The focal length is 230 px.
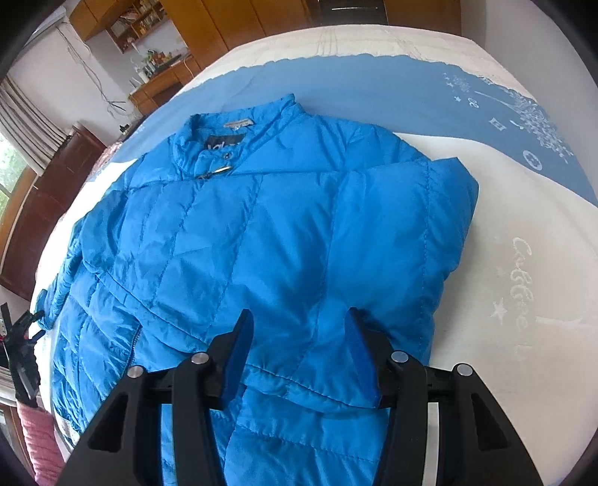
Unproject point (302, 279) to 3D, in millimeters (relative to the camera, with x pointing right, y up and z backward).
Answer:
(2, -14, -136)

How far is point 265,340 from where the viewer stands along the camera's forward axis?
0.127 m

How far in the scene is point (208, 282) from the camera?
15.6 centimetres

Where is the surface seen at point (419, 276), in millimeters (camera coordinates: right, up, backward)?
(57, -10, -99)

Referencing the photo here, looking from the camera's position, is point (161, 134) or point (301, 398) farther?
point (161, 134)

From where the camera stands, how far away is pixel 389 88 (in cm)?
23.8

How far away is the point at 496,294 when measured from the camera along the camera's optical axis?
0.384 ft

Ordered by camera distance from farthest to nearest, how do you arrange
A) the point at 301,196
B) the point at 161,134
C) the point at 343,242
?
the point at 161,134
the point at 301,196
the point at 343,242

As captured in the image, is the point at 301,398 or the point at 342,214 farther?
the point at 342,214

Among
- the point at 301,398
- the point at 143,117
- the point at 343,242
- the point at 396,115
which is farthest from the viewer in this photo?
the point at 143,117

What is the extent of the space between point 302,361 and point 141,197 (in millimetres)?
282

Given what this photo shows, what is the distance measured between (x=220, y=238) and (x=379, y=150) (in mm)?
144

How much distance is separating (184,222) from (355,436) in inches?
8.31

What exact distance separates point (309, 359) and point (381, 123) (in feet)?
0.772

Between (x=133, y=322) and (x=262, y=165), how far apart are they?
0.193 m

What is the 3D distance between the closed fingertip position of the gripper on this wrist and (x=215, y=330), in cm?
5.9

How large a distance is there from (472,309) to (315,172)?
153mm

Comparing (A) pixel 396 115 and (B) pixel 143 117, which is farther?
(B) pixel 143 117

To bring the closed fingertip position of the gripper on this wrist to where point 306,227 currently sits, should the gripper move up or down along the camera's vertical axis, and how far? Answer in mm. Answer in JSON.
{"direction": "up", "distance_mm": 55}

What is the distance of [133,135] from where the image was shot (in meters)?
0.434

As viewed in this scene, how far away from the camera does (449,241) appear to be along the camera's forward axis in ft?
0.326

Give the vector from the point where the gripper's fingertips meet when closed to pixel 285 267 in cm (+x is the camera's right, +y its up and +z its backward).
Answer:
(-1.0, 2.9, -1.4)

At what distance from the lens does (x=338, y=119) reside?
0.203m

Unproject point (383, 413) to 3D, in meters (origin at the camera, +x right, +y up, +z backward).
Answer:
(0.045, -0.086, -0.097)

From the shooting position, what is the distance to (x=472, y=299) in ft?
0.401

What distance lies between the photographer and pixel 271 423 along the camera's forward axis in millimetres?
106

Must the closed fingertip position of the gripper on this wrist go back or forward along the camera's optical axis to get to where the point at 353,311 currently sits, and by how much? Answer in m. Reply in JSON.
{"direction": "back", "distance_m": 0.022}
